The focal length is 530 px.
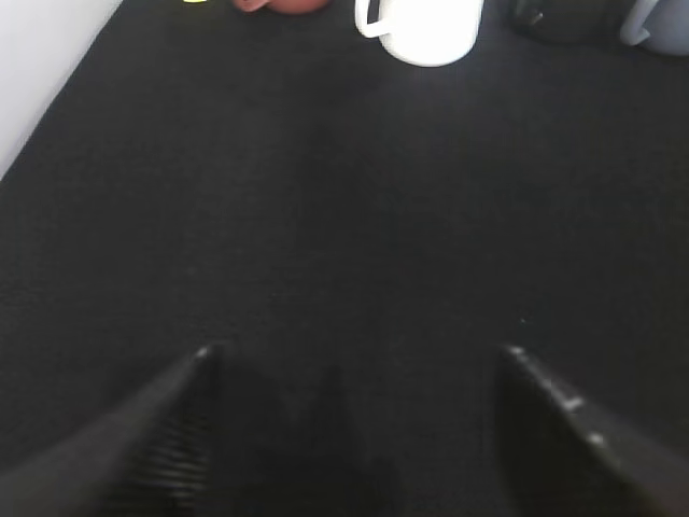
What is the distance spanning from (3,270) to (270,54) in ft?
0.863

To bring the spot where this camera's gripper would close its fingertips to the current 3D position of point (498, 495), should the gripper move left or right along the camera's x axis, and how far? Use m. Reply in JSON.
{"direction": "right", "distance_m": 0.068}

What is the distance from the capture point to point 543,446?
93 millimetres

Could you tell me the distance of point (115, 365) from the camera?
276 mm

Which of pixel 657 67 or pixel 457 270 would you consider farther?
pixel 657 67

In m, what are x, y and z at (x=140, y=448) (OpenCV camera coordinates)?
(-0.030, 0.030, 0.078)

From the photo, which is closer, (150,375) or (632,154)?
(150,375)

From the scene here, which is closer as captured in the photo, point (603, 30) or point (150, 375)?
point (150, 375)

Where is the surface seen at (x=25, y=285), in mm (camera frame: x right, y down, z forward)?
(-182, 26, 304)

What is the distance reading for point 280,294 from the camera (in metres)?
0.304

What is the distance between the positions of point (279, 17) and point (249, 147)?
0.174m

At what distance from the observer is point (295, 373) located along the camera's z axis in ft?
0.902

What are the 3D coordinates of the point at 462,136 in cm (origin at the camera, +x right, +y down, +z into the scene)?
(8.7, -7.7, 39.2)

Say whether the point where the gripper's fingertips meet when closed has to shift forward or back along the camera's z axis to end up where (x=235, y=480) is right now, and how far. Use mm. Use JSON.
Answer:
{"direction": "forward", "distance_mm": 122}

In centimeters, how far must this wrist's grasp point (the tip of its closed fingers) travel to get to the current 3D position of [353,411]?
15.2

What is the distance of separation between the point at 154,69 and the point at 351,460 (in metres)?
0.343

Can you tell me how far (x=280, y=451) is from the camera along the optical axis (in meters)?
0.251

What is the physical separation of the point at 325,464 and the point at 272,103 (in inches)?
10.64

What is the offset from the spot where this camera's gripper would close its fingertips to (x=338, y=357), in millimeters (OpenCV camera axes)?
(-5, 30, 161)

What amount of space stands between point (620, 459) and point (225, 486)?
20.7cm

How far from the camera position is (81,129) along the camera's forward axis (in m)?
0.387

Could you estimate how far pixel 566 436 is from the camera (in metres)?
0.083

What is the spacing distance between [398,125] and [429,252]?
0.392 feet

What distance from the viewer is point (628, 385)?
27.6 centimetres

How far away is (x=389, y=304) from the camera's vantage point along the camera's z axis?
30.2 centimetres
